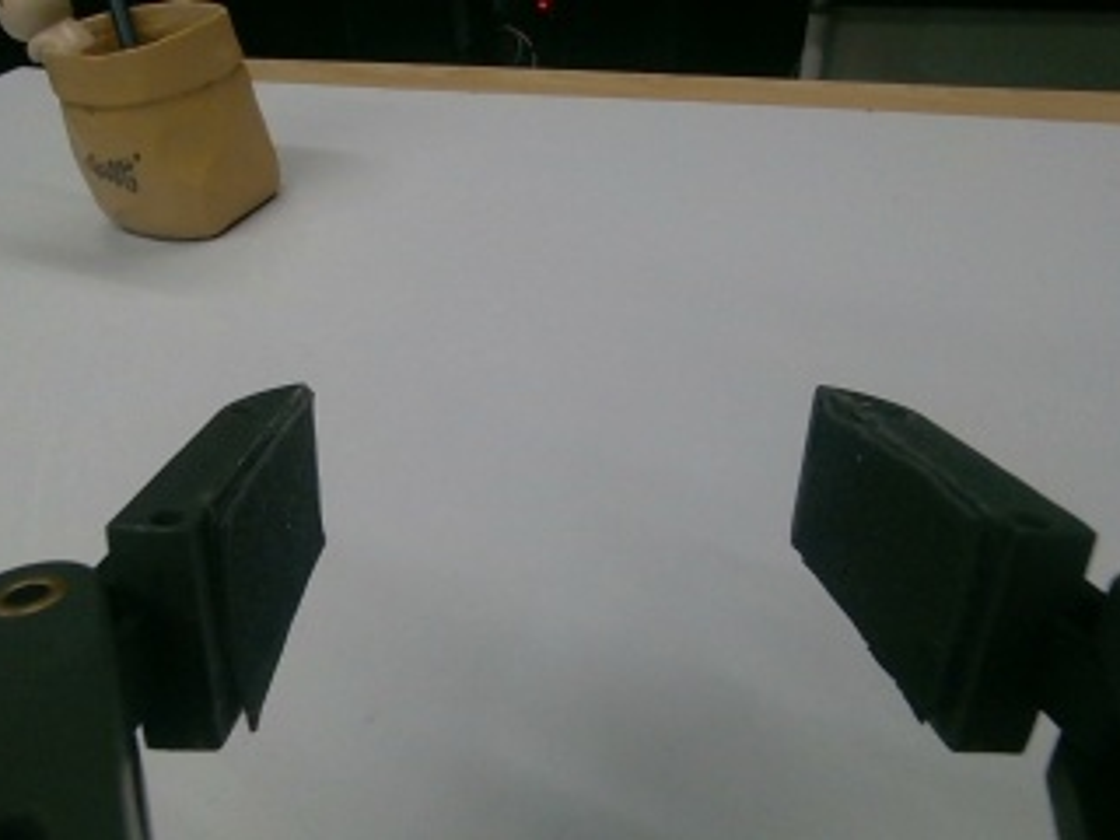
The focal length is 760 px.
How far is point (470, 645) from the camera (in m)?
0.161
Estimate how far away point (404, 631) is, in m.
0.165
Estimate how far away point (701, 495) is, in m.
0.183
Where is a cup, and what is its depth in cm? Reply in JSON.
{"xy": [169, 131], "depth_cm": 29.0}
